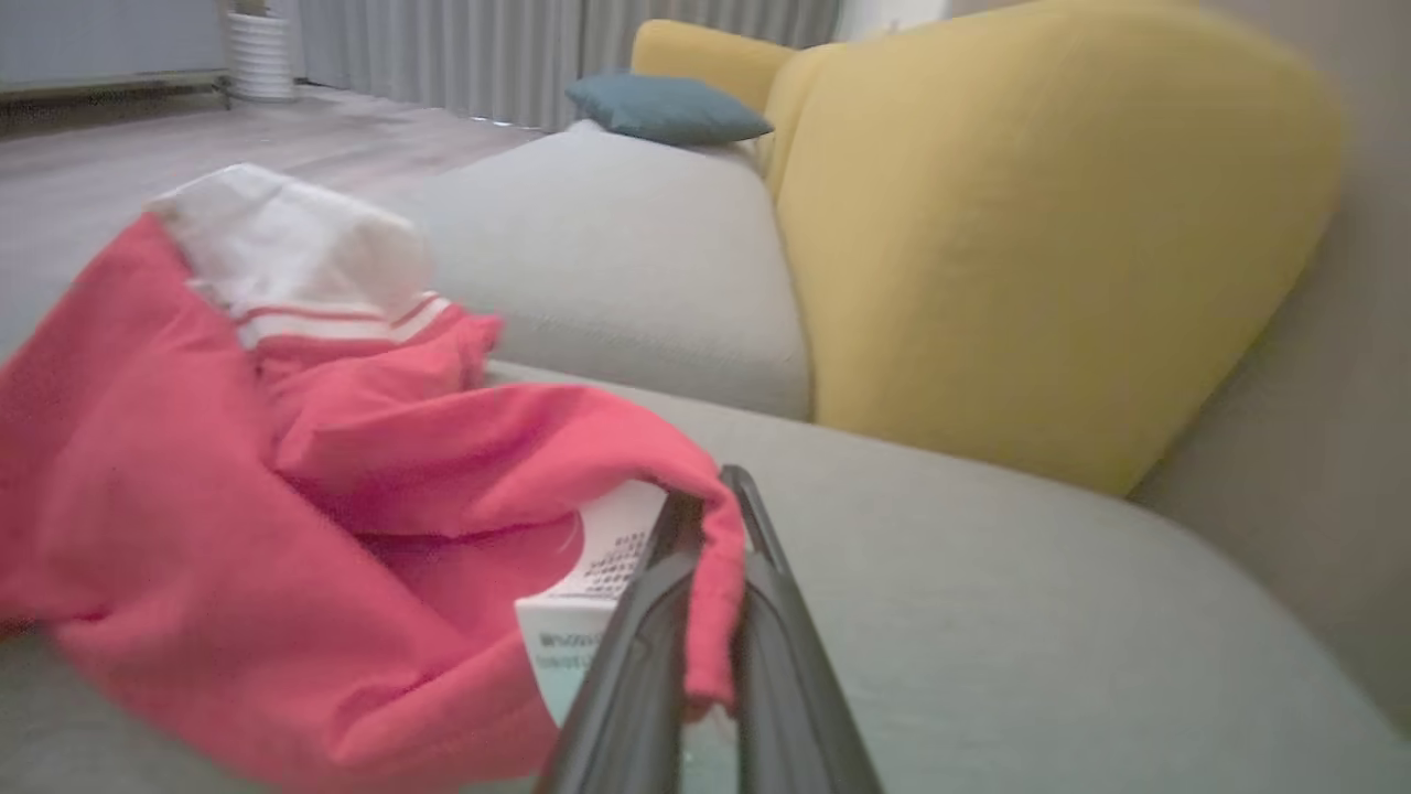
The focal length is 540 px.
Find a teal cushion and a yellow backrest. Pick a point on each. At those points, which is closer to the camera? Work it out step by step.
Teal cushion: pixel (674, 111), depth ≈ 143.3 cm
Yellow backrest: pixel (1051, 161), depth ≈ 36.8 cm
Compare the depths: 36.8 < 143.3
Answer: yellow backrest
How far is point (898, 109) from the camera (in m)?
0.53
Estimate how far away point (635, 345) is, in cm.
52.5
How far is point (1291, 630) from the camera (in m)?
0.32
